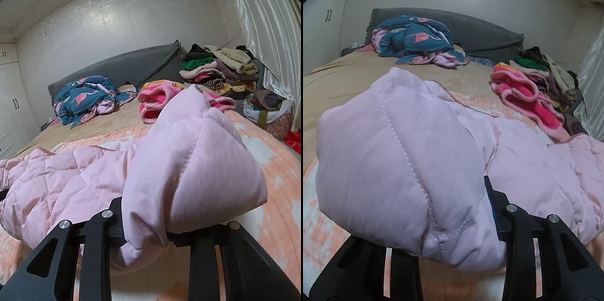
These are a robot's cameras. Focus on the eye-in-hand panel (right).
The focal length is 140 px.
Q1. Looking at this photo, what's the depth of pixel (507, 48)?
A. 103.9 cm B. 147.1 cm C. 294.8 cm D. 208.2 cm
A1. B

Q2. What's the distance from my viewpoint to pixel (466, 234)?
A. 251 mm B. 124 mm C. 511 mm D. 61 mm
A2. D

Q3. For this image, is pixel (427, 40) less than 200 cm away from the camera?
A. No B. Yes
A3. B

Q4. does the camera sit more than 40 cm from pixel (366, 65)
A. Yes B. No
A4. A

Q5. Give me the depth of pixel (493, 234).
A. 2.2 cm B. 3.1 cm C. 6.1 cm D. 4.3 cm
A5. C

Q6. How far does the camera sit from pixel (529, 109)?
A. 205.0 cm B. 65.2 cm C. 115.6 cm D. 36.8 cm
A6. B

